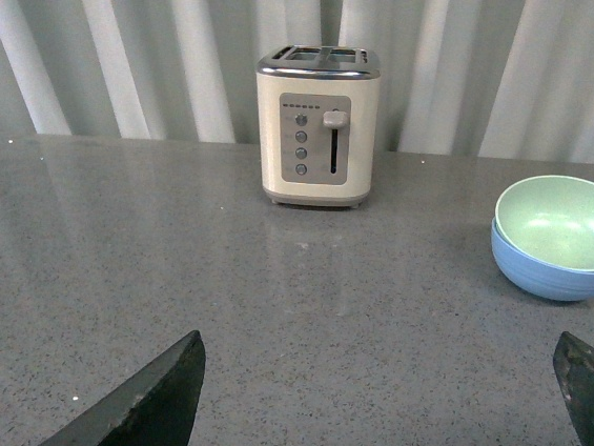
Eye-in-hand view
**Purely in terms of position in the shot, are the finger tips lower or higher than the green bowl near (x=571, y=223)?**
lower

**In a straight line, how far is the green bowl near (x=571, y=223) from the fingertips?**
44.3 centimeters

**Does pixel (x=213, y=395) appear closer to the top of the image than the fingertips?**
no

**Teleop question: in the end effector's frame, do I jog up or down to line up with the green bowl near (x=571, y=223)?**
down

